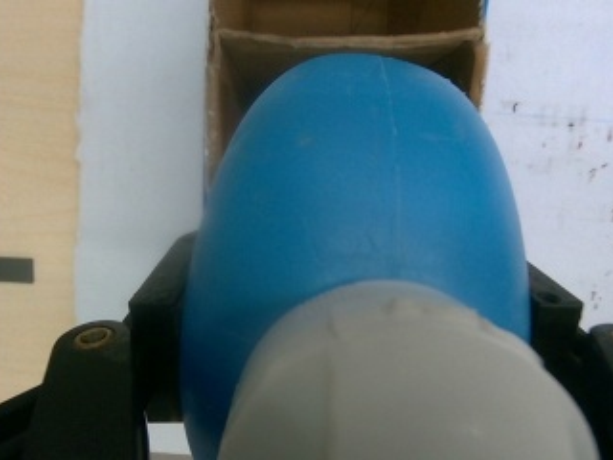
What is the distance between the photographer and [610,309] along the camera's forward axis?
34.3cm

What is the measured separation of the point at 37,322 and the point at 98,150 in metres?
0.148

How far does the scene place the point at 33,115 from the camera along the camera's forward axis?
0.299m

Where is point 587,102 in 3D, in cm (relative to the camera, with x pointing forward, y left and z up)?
(31.7, -21.1, 9.6)

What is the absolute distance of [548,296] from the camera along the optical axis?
92 millimetres

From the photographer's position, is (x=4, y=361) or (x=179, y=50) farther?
(x=4, y=361)

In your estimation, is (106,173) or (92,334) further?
(106,173)

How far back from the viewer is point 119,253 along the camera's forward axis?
0.311 meters

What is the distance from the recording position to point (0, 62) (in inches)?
11.51

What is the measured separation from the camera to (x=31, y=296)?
1.042 ft

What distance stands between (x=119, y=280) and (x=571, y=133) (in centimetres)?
36.3

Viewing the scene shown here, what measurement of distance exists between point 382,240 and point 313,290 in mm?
15

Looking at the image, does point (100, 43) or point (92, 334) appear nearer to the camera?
point (92, 334)

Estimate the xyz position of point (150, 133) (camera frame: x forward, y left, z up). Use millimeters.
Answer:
(299, 115, 71)

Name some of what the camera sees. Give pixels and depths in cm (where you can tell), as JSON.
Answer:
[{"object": "bottle", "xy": [366, 238], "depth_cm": 7.5}, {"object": "cap", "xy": [408, 382]}]

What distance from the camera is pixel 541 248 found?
0.332m

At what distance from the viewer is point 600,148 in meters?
0.323
